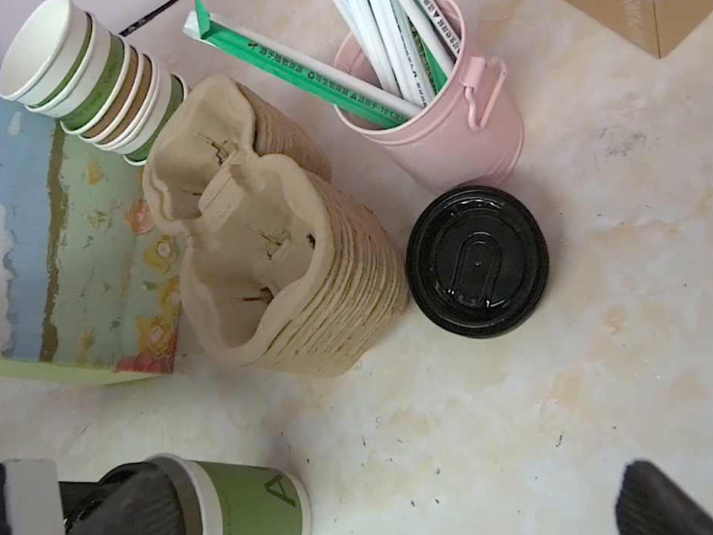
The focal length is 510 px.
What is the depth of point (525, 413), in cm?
31.6
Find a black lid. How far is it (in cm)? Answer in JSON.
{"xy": [476, 246], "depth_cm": 34.1}
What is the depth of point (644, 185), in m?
0.325
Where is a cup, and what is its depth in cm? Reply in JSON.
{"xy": [461, 141], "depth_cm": 31.8}
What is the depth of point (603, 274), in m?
0.320
